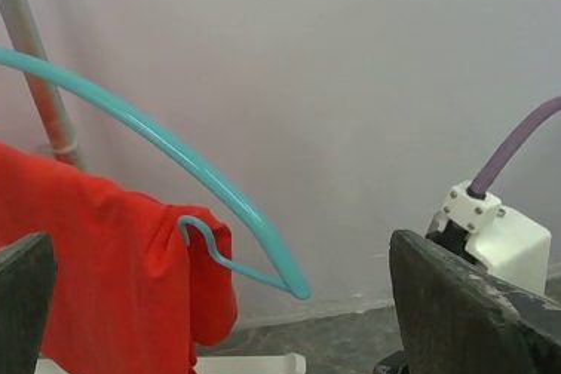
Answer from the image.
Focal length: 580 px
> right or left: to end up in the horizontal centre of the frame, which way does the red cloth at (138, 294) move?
Right
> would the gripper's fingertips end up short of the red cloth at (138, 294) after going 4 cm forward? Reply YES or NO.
YES
